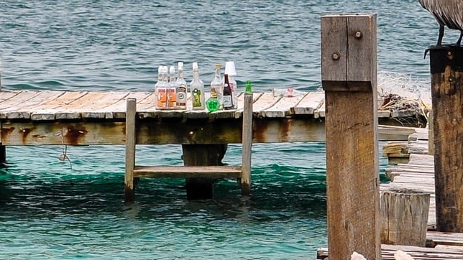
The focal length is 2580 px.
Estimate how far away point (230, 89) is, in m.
26.508
